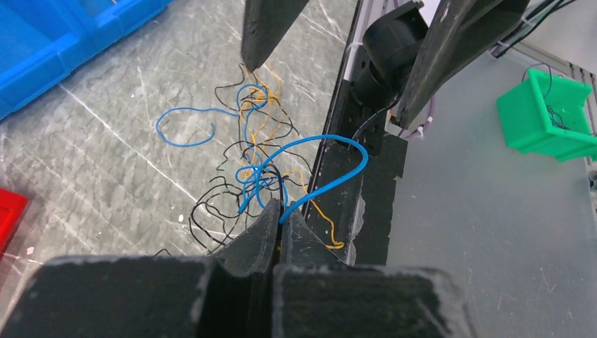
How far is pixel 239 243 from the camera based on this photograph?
90 millimetres

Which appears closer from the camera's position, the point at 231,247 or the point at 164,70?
the point at 231,247

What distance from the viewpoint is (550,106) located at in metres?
0.557

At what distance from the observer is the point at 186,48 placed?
17.00 inches

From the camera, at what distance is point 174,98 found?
0.399 m

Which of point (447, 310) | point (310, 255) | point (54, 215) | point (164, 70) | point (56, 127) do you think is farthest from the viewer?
point (164, 70)

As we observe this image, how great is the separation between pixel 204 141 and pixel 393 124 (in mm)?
288

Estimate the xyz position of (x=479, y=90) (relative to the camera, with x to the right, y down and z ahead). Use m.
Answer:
(0.341, -0.151, 0.566)

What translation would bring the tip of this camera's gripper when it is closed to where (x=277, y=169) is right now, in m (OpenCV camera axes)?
(-0.020, -0.019, 0.242)

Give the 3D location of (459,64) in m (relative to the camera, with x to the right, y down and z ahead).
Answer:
(0.069, -0.045, 0.128)

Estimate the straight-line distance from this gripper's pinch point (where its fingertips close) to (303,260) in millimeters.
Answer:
73

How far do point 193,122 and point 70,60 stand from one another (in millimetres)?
146

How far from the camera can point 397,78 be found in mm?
367

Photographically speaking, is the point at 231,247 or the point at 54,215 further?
the point at 54,215

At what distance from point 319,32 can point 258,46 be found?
406 millimetres

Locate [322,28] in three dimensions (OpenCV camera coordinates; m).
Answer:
(0.042, -0.244, 0.519)

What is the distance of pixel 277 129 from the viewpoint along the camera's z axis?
42.3 centimetres

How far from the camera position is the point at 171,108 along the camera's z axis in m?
0.392

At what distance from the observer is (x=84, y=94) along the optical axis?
36.8cm

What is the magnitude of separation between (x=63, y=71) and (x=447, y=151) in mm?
534

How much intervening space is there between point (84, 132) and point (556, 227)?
2.316 feet

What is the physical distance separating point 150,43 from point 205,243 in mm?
288

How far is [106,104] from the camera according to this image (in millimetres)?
372

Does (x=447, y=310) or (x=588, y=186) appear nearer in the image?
(x=447, y=310)

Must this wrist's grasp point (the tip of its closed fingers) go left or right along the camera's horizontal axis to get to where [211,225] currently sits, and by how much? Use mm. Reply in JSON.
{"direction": "left", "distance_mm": 94}

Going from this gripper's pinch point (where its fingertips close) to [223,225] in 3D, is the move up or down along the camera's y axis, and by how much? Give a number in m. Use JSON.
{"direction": "down", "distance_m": 0.047}

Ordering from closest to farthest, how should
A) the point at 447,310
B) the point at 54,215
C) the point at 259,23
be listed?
the point at 447,310
the point at 259,23
the point at 54,215
